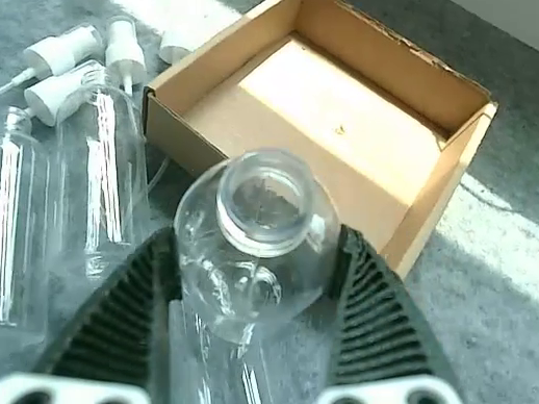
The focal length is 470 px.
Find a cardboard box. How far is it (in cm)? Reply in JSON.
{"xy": [309, 78], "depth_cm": 29.9}
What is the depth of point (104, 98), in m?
0.258
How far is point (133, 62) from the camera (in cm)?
26.7
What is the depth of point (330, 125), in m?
0.283
